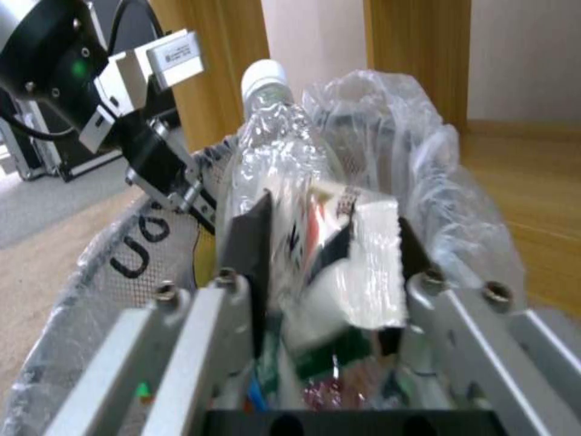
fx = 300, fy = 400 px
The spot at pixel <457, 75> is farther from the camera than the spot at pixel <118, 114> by 49 centimetres.
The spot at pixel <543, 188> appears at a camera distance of 47 centimetres.
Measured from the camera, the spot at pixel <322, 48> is 122 centimetres away.
